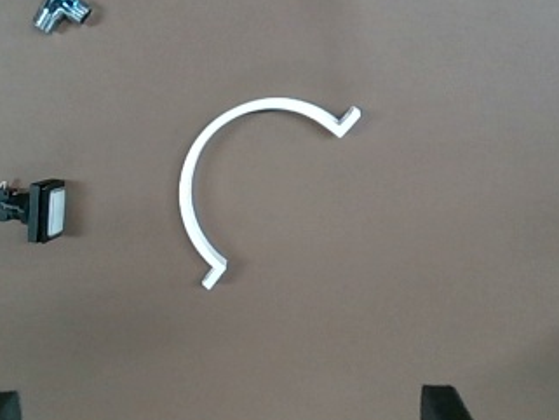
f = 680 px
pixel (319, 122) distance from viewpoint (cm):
57.5
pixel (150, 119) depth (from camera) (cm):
57.5
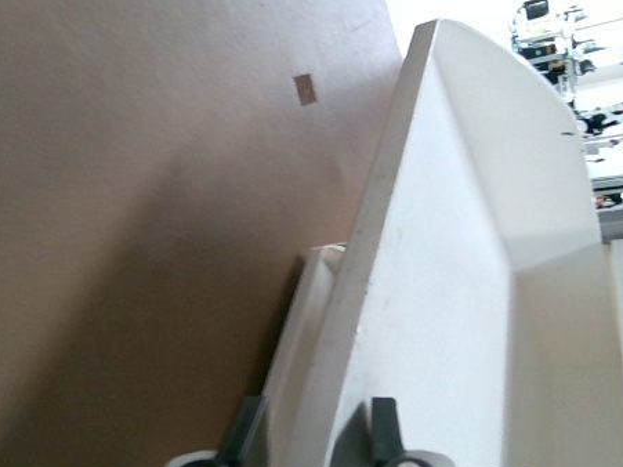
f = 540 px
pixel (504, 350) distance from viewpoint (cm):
30.5
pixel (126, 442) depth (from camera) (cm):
25.2
